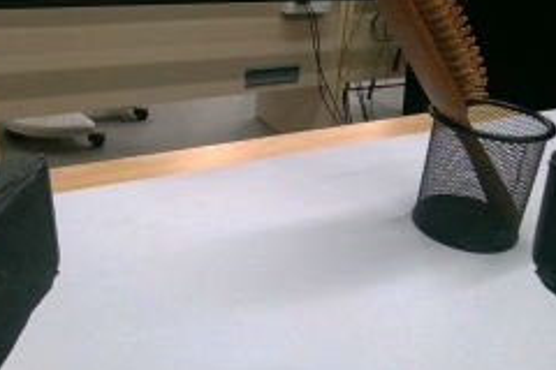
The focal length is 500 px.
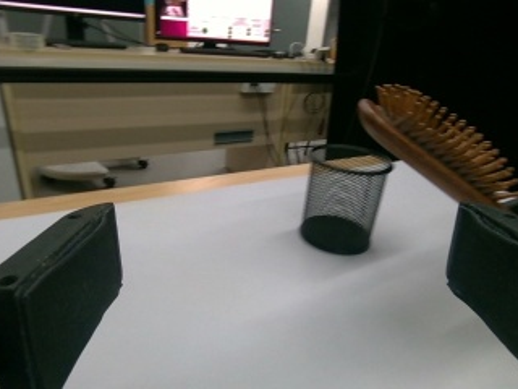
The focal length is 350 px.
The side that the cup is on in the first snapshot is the right.
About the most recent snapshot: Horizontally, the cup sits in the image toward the right.
